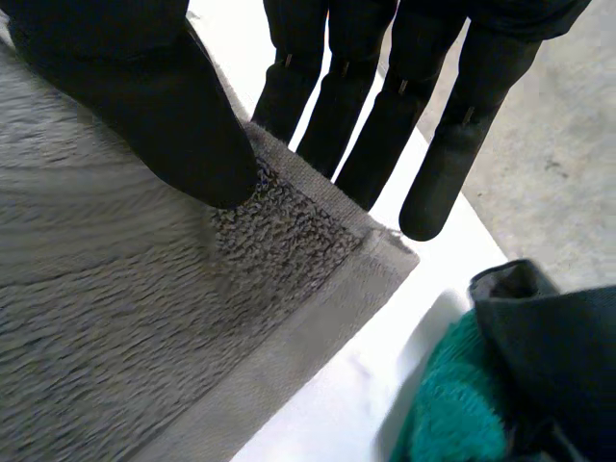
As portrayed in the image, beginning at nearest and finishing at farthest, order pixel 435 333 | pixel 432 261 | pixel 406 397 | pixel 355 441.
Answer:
pixel 355 441, pixel 406 397, pixel 435 333, pixel 432 261

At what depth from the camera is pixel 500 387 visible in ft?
0.614

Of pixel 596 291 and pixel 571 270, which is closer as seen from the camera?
pixel 596 291

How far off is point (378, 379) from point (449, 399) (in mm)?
46

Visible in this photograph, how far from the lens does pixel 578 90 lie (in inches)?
16.71

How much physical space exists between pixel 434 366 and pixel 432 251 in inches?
5.82

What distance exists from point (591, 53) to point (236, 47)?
0.392 metres

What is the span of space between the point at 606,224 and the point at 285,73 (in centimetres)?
48.5

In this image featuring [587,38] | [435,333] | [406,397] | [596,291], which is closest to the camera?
[596,291]

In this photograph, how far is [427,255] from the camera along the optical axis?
0.322 meters

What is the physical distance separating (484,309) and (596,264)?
0.381 metres

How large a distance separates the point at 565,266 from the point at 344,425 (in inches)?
17.52

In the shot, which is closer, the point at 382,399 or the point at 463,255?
the point at 382,399

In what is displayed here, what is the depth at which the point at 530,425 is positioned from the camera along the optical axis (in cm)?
15.8

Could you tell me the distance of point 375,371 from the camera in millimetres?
201

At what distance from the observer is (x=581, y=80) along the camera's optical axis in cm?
42.1

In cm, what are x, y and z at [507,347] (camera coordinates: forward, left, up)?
(17.8, -9.6, -5.7)

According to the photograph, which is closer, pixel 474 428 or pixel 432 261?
pixel 474 428

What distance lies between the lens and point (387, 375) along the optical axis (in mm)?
206

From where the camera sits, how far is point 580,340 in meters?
0.136

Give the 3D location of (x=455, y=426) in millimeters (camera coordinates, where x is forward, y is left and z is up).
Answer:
(143, -58, -76)

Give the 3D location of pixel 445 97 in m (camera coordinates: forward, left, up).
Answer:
(0.498, -0.185, 0.172)

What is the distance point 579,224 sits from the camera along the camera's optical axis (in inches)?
18.09
